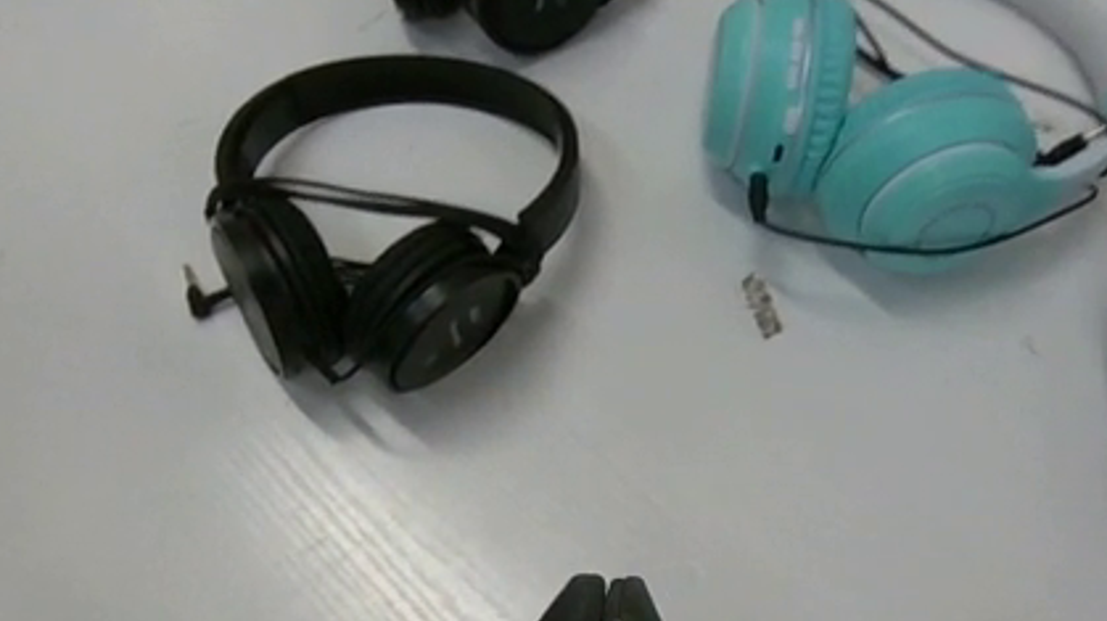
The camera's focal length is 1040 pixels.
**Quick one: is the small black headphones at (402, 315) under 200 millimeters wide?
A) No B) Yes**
B) Yes

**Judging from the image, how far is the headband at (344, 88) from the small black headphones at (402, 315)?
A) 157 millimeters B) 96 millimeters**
A) 157 millimeters

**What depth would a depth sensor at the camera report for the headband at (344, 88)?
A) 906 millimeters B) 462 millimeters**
B) 462 millimeters

